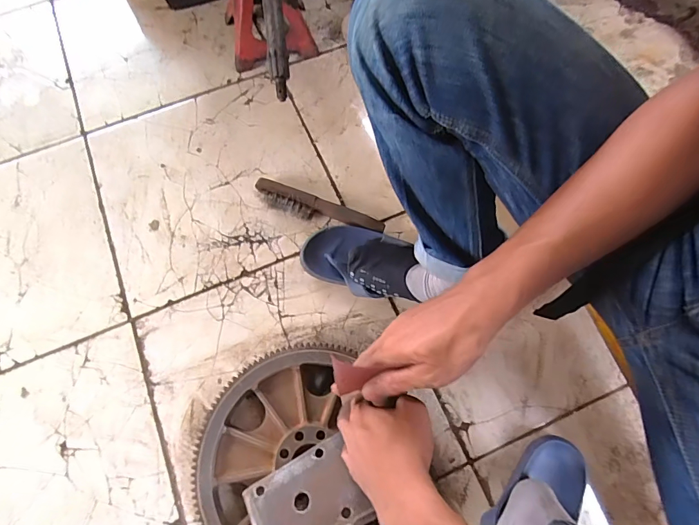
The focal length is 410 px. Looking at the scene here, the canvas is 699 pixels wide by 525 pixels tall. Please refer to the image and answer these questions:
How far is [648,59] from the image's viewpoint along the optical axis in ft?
2.727

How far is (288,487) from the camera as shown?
518 mm

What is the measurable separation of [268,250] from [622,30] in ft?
2.851

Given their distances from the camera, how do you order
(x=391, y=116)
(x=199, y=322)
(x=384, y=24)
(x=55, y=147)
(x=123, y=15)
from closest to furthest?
(x=384, y=24)
(x=391, y=116)
(x=199, y=322)
(x=55, y=147)
(x=123, y=15)

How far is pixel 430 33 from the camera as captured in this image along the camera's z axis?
0.294 meters

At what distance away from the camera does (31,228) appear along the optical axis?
70.3cm

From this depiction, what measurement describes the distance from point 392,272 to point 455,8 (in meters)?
0.374

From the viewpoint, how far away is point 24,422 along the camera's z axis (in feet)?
1.973

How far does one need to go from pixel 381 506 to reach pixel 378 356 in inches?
4.43

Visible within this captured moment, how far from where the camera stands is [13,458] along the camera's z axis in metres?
0.584

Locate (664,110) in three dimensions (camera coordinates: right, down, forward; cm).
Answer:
(22.2, -10.7, 29.0)

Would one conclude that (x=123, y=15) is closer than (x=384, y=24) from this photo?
No

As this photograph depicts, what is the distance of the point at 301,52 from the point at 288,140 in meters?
0.213

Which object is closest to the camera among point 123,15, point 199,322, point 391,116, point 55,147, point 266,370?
point 391,116

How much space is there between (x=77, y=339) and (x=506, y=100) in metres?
0.690

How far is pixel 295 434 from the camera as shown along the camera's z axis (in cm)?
55.8

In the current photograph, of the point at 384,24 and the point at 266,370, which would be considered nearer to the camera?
the point at 384,24

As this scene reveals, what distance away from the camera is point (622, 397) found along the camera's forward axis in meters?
0.613

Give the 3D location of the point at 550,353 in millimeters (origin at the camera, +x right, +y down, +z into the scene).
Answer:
(313, 142, 635)

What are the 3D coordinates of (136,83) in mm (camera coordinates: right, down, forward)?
(-427, -357, 807)

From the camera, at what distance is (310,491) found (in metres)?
0.512

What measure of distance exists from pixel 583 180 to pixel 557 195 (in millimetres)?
20

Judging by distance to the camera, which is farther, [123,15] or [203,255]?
[123,15]
